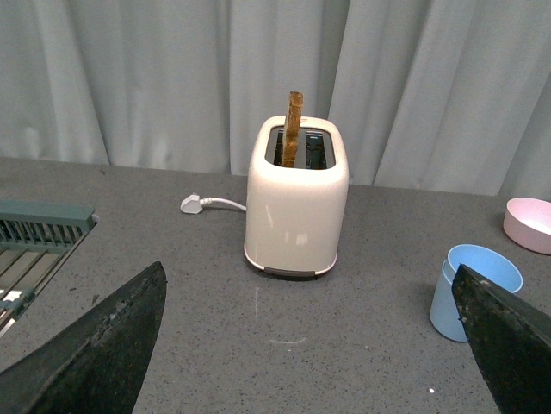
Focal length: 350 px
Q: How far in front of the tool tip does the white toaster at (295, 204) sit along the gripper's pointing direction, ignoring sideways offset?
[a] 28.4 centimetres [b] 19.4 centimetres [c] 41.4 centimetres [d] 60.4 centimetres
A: a
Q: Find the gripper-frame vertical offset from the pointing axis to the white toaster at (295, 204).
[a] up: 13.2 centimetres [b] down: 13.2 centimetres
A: b
